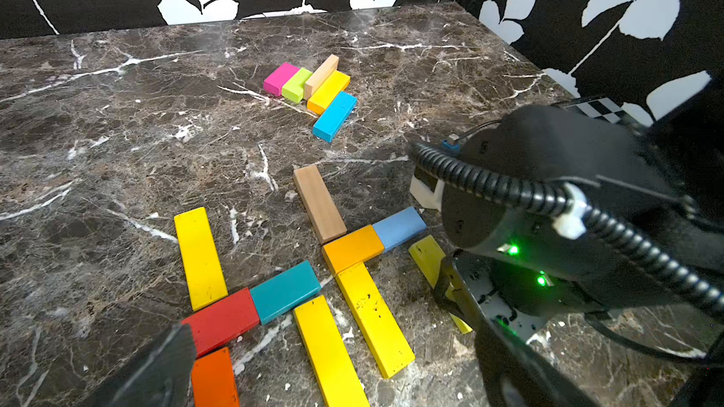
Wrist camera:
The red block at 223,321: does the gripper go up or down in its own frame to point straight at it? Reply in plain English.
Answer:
To aim directly at the red block at 223,321, the end effector must shift, in its own frame, down.
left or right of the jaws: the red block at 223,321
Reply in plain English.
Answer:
In the photo, the red block at 223,321 is found to the left of the gripper.
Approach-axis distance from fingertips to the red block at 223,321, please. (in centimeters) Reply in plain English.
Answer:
Ignoring sideways offset, the red block at 223,321 is ahead of the fingertips along the gripper's axis by 10.1 cm.
